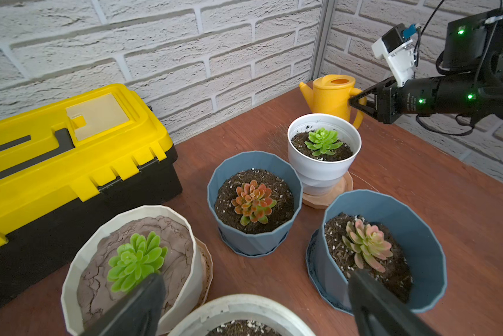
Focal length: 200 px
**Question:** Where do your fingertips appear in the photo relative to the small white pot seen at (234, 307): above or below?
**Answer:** Above.

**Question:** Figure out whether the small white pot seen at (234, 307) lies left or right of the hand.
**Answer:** left

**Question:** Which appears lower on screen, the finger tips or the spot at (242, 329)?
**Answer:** The spot at (242, 329).

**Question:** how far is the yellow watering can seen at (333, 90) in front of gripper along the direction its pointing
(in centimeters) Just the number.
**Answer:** 37.3

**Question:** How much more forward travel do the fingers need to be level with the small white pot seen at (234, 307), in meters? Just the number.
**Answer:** 0.048

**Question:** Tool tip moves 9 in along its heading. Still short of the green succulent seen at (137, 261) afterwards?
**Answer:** No.

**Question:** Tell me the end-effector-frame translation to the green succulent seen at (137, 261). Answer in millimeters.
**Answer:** left: 142, down: 108, forward: 96

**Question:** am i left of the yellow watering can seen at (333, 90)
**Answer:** Yes.

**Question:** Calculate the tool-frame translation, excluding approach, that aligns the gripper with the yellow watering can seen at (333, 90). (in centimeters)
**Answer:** right: 15.8, up: 3.6

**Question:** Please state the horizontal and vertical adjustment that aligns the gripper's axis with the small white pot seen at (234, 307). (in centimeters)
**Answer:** left: 2.3, down: 10.9

